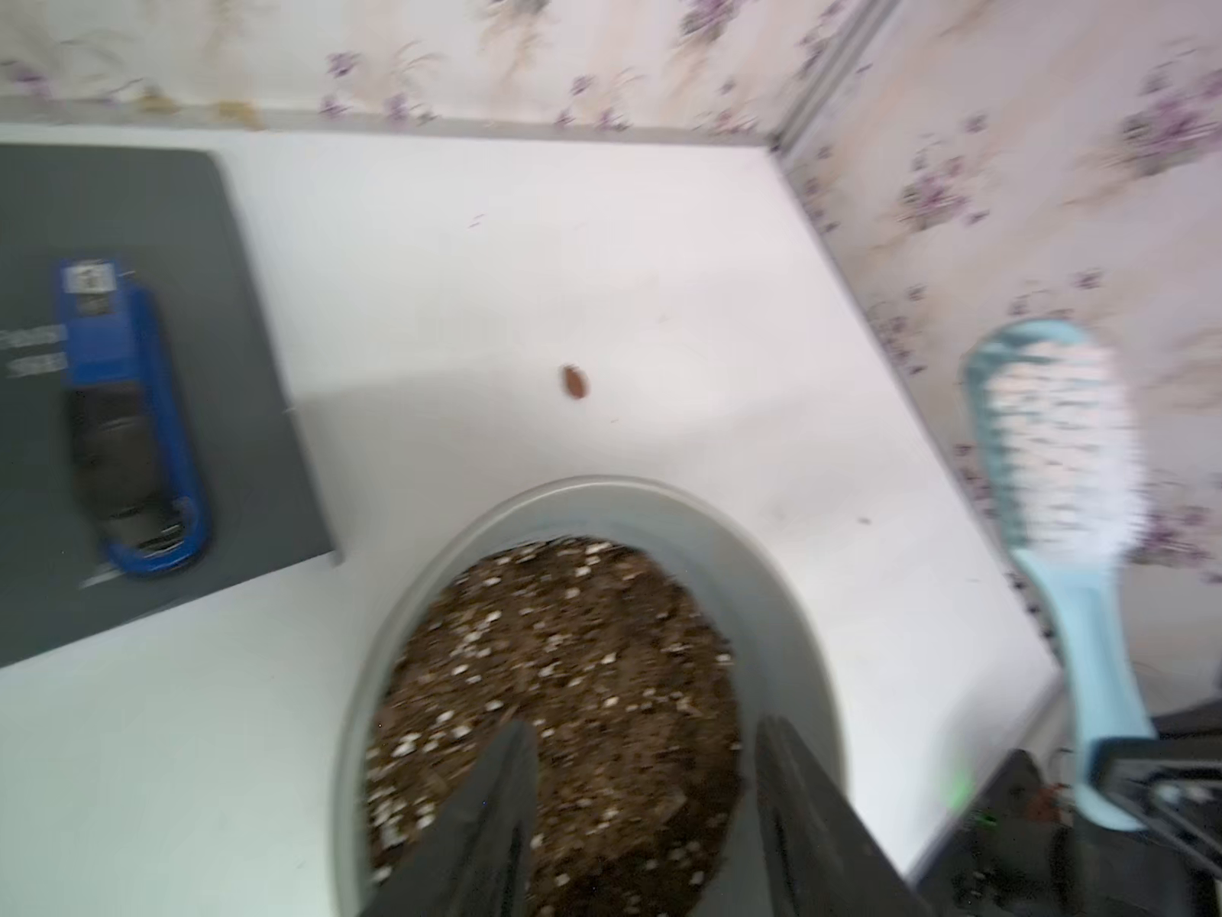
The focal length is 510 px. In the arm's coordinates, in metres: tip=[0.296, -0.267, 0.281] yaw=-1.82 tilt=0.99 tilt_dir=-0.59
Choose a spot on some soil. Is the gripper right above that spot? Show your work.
Soil: pixel (564, 638)
Spot straight below the gripper: (477, 723)
Offset right in the picture ≈ 0.036 m
Offset up in the picture ≈ 0.035 m
Picture right, in the arm's axes = (cos(yaw), sin(yaw)) = (cos(-1.82), sin(-1.82)) = (-0.247, -0.969)
Picture up, in the arm's axes = (-sin(yaw), cos(yaw)) = (0.969, -0.247)
Move = offset right × picture right + offset up × picture up = 0.036 × (-0.247, -0.969) + 0.035 × (0.969, -0.247) = (0.025, -0.044) m
Goal = tip + move = (0.296, -0.267) + (0.025, -0.044) = (0.321, -0.311) m
Distance to move = √(0.025² + (-0.044)²) = 0.051 m
Lined up (within 0.02 m)? 0.051 ≥ 0.02, so no
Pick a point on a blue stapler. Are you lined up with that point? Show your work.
Blue stapler: pixel (137, 485)
Spot straight below the gripper: (477, 723)
Offset right in the picture ≈ -0.147 m
Offset up in the picture ≈ 0.084 m
Picture right, in the arm's axes = (cos(yaw), sin(yaw)) = (cos(-1.82), sin(-1.82)) = (-0.247, -0.969)
Picture up, in the arm's axes = (-sin(yaw), cos(yaw)) = (0.969, -0.247)
Move = offset right × picture right + offset up × picture up = -0.147 × (-0.247, -0.969) + 0.084 × (0.969, -0.247) = (0.118, 0.122) m
Goal = tip + move = (0.296, -0.267) + (0.118, 0.122) = (0.414, -0.145) m
Distance to move = √(0.118² + 0.122²) = 0.170 m
Lined up (within 0.02 m)? 0.170 ≥ 0.02, so no
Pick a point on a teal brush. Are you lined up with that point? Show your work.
Teal brush: pixel (1049, 406)
Spot straight below the gripper: (477, 723)
Offset right in the picture ≈ 0.113 m
Offset up in the picture ≈ 0.080 m
Picture right, in the arm's axes = (cos(yaw), sin(yaw)) = (cos(-1.82), sin(-1.82)) = (-0.247, -0.969)
Picture up, in the arm's axes = (-sin(yaw), cos(yaw)) = (0.969, -0.247)
Move = offset right × picture right + offset up × picture up = 0.113 × (-0.247, -0.969) + 0.080 × (0.969, -0.247) = (0.050, -0.129) m
Goal = tip + move = (0.296, -0.267) + (0.050, -0.129) = (0.346, -0.396) m
Distance to move = √(0.050² + (-0.129)²) = 0.138 m
Lined up (within 0.02 m)? 0.138 ≥ 0.02, so no
